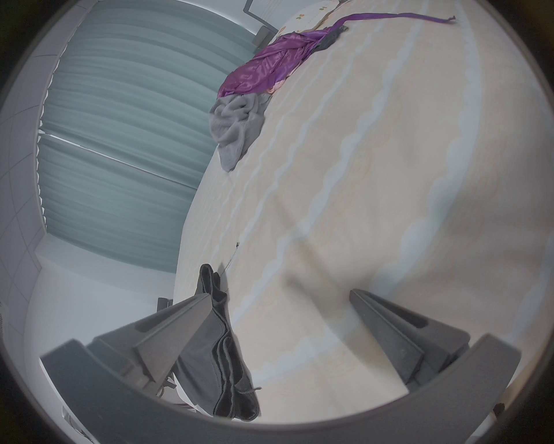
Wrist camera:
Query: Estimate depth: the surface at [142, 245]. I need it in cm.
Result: 165.0 cm
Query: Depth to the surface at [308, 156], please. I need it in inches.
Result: 5.6 in
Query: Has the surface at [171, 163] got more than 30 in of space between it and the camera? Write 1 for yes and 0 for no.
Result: 1
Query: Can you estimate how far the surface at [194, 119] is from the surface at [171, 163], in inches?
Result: 19.7 in
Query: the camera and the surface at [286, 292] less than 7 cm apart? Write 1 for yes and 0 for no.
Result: 0
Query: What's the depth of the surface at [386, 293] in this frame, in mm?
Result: 62 mm
